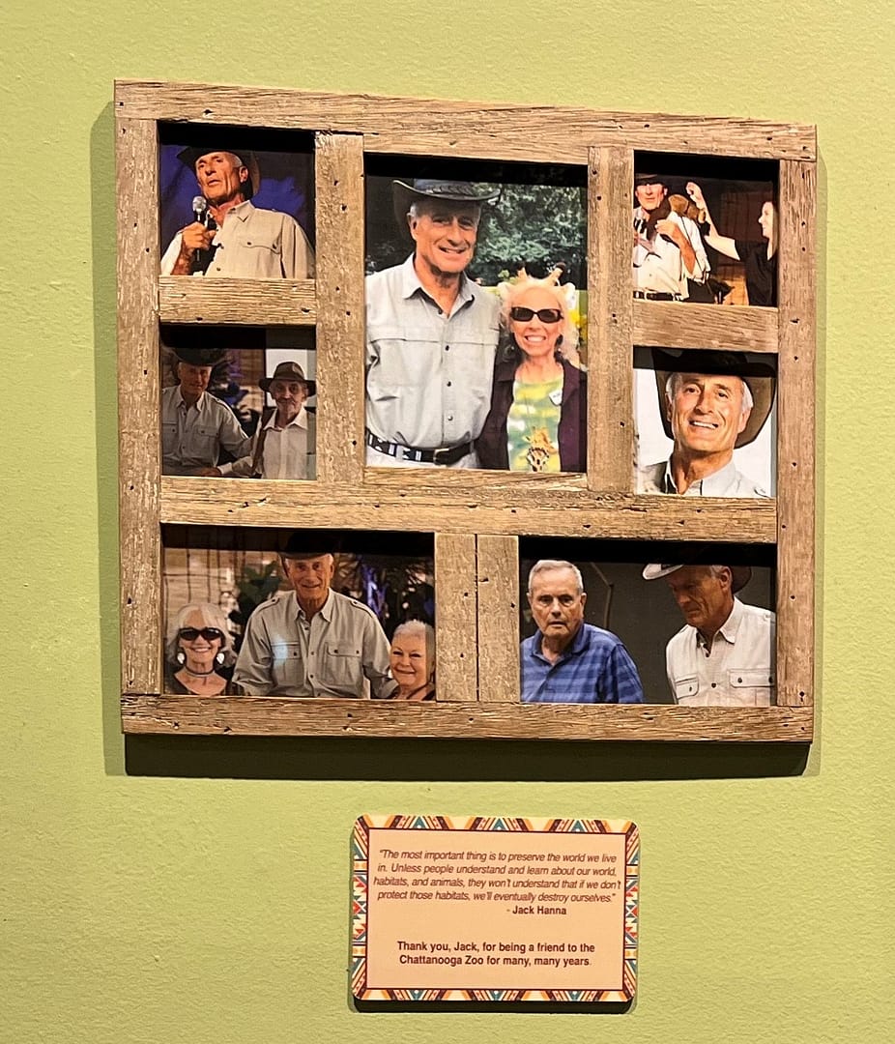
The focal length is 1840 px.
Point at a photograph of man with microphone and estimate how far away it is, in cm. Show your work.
Pixel: (233, 213)
Edge pixels: (160, 175), (313, 253)
Size in the image = √((313 - 160)² + (253 - 175)²) = 172 px
Physical size ≈ 13.7 cm
Distance from the camera = focal length × physical size / size in the image = 1840 × 13.7 / 172 = 146.6 cm
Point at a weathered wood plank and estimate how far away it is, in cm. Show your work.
Pixel: (459, 122)
Edge pixels: (115, 101), (815, 148)
Size in the image = √((815 - 115)² + (148 - 101)²) = 702 px
Physical size ≈ 56.5 cm
Distance from the camera = focal length × physical size / size in the image = 1840 × 56.5 / 702 = 148.1 cm
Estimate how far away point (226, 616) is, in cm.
146.8
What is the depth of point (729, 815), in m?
1.51
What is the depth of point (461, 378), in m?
1.49
